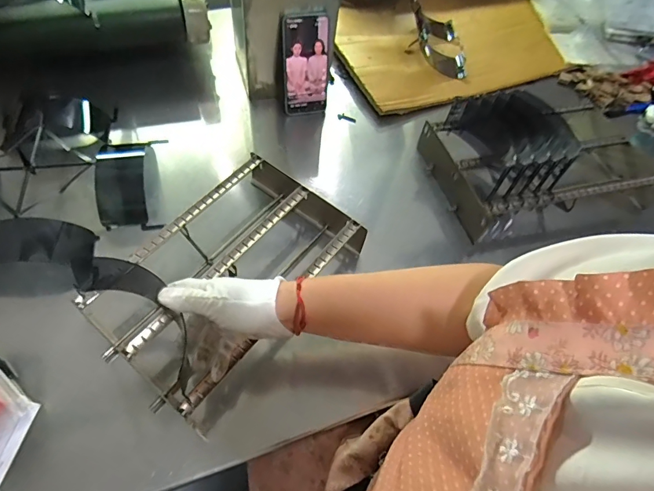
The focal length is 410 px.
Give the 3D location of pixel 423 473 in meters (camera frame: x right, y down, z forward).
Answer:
(0.058, 0.137, 0.258)

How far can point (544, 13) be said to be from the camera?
0.940 m

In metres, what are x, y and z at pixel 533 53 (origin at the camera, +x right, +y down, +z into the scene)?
(0.457, -0.428, 0.927)

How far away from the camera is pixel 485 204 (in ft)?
1.899

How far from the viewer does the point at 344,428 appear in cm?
49.4

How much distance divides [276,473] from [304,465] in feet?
0.130

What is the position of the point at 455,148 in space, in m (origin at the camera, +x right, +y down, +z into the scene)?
(0.207, -0.158, 0.678)

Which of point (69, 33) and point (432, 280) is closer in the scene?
point (432, 280)

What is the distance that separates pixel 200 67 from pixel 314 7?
24.4 cm

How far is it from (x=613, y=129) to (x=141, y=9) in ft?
2.894

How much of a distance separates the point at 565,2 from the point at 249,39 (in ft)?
2.532

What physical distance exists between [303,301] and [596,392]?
9.03 inches

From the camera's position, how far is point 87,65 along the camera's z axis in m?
0.679

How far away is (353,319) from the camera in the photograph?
0.391 meters

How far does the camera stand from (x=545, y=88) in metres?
0.856

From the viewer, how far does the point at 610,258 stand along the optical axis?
0.319m

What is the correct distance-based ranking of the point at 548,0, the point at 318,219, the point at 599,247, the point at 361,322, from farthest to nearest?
1. the point at 548,0
2. the point at 318,219
3. the point at 361,322
4. the point at 599,247

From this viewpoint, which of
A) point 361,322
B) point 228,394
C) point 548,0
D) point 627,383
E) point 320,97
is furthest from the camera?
point 548,0

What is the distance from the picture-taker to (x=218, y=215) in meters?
0.620

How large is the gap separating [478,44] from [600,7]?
0.975 ft

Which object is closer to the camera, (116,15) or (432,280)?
(432,280)

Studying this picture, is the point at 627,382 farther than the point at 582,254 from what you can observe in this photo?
No

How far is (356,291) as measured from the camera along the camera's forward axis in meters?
0.390
